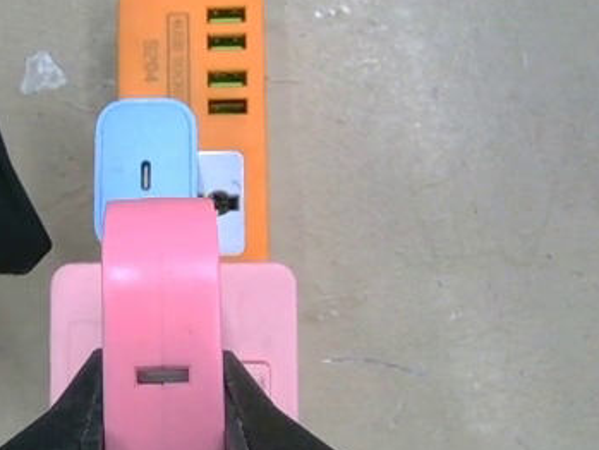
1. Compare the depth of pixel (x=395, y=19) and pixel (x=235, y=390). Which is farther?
Given pixel (x=395, y=19) and pixel (x=235, y=390), the farther one from the lens is pixel (x=395, y=19).
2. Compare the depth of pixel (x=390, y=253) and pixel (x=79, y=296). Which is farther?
Given pixel (x=390, y=253) and pixel (x=79, y=296), the farther one from the lens is pixel (x=390, y=253).
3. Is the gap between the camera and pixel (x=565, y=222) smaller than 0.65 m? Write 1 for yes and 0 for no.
1
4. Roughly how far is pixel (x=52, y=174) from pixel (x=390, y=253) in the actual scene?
Pixel (x=52, y=174) and pixel (x=390, y=253) sit about 0.126 m from each other.
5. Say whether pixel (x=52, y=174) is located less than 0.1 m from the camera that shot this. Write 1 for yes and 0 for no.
0
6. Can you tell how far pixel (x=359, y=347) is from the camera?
Relative to the camera, pixel (x=359, y=347) sits at a depth of 0.270 m.
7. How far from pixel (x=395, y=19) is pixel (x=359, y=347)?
The distance separating pixel (x=359, y=347) and pixel (x=395, y=19) is roughly 0.122 m.
